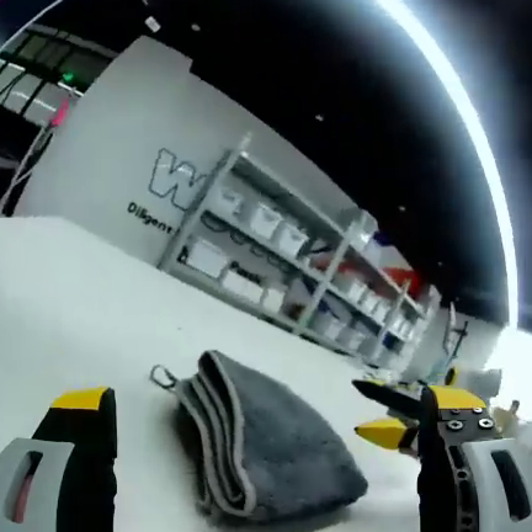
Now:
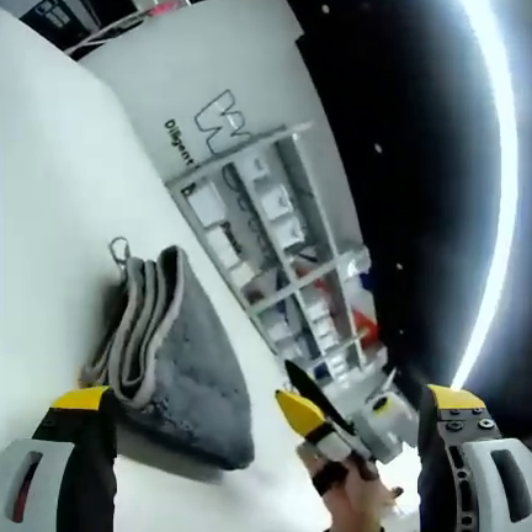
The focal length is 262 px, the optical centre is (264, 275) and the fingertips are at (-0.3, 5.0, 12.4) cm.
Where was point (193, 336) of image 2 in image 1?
[268, 426]
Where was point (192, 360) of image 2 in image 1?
[278, 447]
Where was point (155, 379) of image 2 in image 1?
[253, 486]
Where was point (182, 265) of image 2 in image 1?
[223, 367]
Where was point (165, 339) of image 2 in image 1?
[244, 447]
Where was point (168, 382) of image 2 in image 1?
[266, 481]
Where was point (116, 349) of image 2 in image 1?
[211, 475]
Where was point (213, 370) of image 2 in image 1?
[298, 440]
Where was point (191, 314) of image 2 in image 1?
[255, 410]
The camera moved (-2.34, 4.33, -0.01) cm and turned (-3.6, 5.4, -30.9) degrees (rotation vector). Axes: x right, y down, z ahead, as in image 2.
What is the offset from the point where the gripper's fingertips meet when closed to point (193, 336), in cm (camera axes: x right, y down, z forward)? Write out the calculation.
Match in image 1: (268, 426)
Lens distortion: too large to triangulate
Estimated depth ≈ 19.9 cm
Right of the camera ≈ -5.6 cm
Down from the camera ≈ 4.9 cm
From the fingertips = (right, down, depth) - fingertips = (-5.6, 4.9, 19.9) - (-0.3, 5.0, 12.4) = (-5.3, -0.1, 7.5) cm
Between the fingers? no
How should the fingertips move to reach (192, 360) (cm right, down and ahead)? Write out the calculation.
Match in image 1: (278, 447)
Lens distortion: too large to triangulate
Estimated depth ≈ 18.3 cm
Right of the camera ≈ -5.4 cm
Down from the camera ≈ 6.4 cm
From the fingertips = (right, down, depth) - fingertips = (-5.4, 6.4, 18.3) - (-0.3, 5.0, 12.4) = (-5.1, 1.4, 5.9) cm
Between the fingers? no
